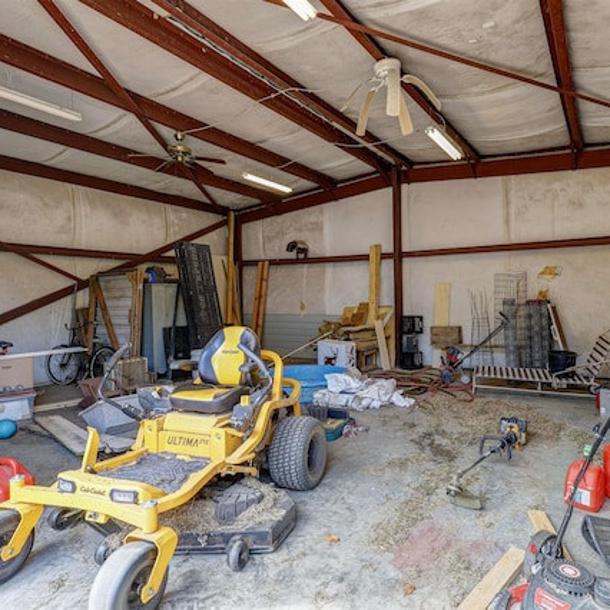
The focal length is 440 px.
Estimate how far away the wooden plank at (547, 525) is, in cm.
257.6
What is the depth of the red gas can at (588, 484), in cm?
271.7
